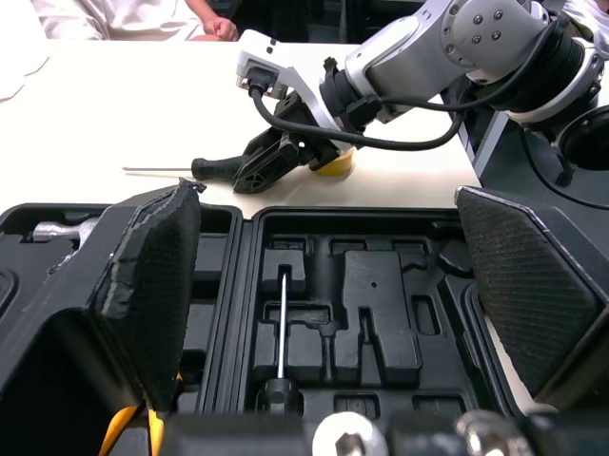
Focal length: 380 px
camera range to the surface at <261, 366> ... 21.5 cm
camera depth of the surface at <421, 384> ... 21.5 cm
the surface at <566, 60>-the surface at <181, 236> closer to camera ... the surface at <181, 236>
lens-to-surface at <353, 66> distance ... 27.3 cm
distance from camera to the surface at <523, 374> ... 7.3 cm
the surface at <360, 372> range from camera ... 21.9 cm
